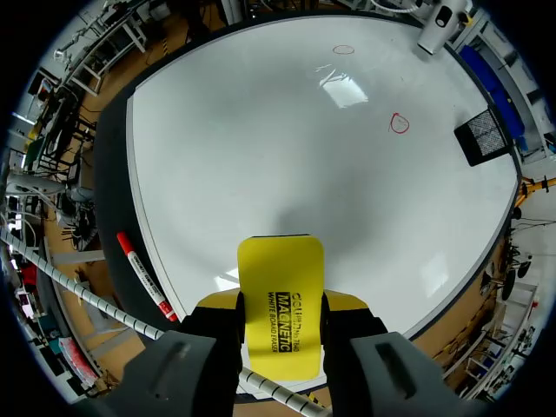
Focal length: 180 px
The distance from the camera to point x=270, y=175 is 18.6 centimetres.
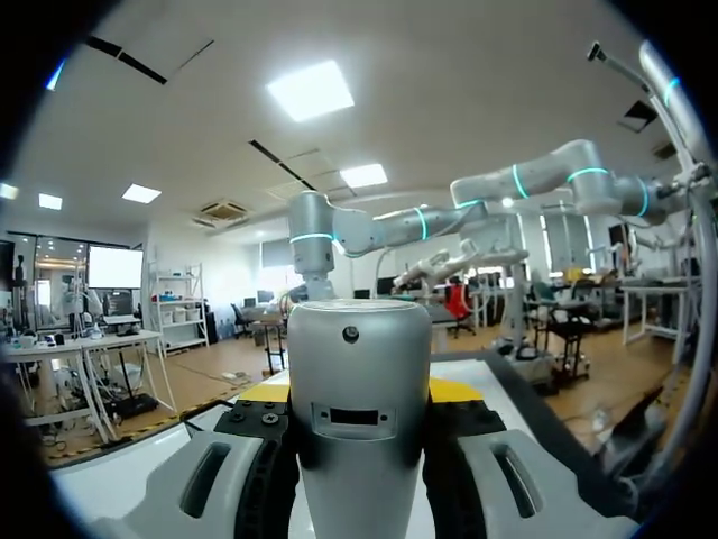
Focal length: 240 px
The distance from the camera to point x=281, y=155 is 248.1 centimetres.
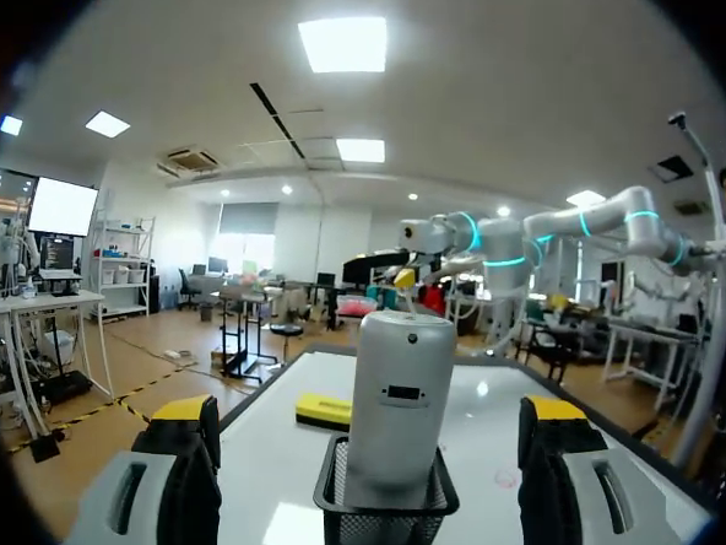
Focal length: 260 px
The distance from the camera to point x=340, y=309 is 156.8 centimetres.
